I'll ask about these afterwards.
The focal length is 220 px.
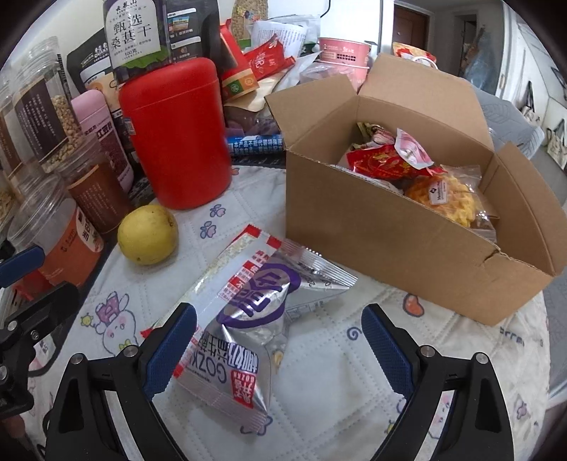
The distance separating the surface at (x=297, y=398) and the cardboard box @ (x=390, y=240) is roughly 11.5 cm.
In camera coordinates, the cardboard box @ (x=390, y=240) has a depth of 12.4 cm.
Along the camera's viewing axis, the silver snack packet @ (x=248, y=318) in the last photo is 10.6 cm out.
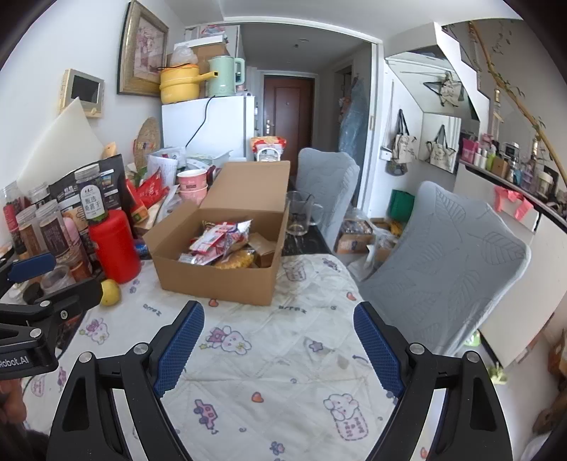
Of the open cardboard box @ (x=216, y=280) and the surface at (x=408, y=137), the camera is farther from the surface at (x=408, y=137).
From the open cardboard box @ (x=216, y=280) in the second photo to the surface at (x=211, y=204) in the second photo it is 27.4 cm.
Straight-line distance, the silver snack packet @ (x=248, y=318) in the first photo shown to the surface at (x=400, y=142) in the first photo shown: 18.1 cm.
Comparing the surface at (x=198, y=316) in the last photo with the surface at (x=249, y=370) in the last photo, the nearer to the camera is the surface at (x=198, y=316) in the last photo.
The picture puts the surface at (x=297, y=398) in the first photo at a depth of 11.2 cm.
